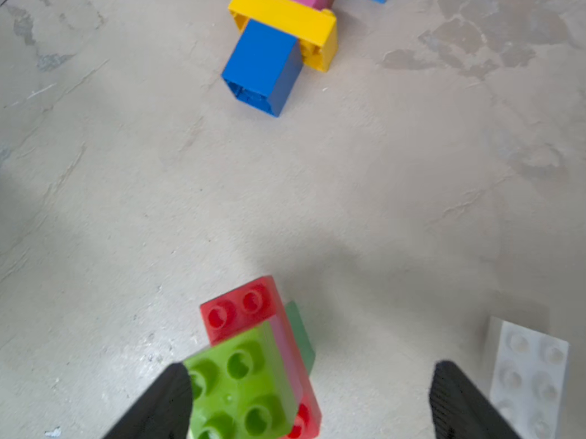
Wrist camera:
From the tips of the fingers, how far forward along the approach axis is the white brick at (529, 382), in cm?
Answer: Around 6.2 centimetres
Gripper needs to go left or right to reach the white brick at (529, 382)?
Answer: Right
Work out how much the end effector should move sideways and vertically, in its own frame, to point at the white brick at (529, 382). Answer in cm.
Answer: Right by 10.7 centimetres, down by 8.1 centimetres
